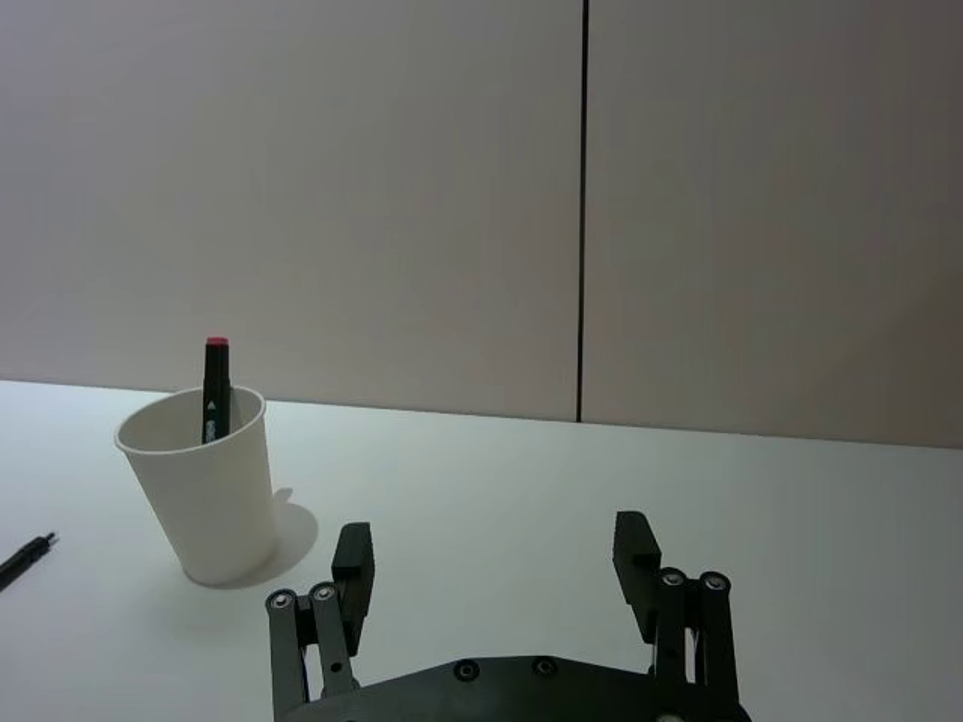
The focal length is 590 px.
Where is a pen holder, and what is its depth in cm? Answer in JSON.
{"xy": [208, 489], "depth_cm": 35.3}
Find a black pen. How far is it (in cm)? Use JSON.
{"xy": [38, 545], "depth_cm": 42.8}
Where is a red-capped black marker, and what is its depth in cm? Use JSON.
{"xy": [218, 420], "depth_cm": 39.7}
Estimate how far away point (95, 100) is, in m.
0.53
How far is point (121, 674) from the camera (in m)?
0.34
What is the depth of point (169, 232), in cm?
57.5
